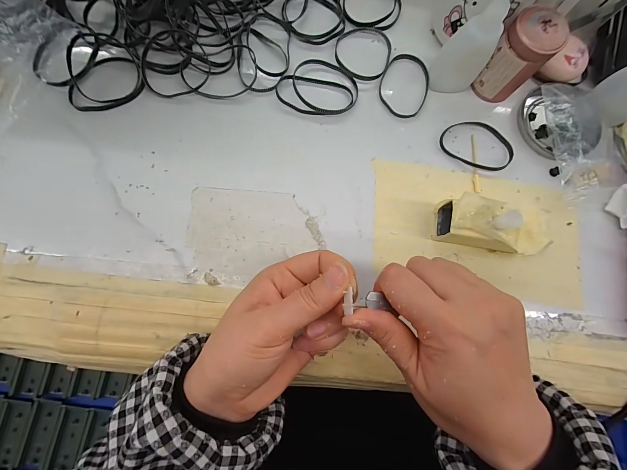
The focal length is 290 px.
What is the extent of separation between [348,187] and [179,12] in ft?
0.735

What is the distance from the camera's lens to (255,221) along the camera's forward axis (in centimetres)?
25.8

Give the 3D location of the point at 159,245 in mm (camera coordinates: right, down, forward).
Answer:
(-130, 9, 248)

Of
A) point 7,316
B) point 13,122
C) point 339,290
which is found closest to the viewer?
point 339,290

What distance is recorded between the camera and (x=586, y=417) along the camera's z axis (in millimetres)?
175

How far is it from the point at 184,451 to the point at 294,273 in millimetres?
113

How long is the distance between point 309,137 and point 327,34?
0.112 meters

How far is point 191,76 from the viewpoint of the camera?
0.915 ft

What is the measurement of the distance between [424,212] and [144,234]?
0.811ft

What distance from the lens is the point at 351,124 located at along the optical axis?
0.280 m

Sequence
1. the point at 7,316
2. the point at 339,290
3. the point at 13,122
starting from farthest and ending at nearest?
the point at 13,122
the point at 7,316
the point at 339,290

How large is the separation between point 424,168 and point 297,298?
0.189 m

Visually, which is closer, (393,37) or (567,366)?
(567,366)

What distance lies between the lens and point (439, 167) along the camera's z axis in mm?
279

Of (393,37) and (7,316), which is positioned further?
(393,37)

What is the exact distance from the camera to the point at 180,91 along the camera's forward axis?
273 mm

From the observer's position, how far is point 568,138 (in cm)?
27.9

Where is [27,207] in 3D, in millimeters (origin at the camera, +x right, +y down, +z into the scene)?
(-239, -23, 244)

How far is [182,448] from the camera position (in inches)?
6.16

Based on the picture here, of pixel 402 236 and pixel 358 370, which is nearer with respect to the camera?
pixel 358 370

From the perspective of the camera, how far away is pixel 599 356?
0.255 meters

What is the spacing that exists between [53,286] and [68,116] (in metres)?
0.151

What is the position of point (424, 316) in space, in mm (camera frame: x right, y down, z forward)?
(59, 43, 154)
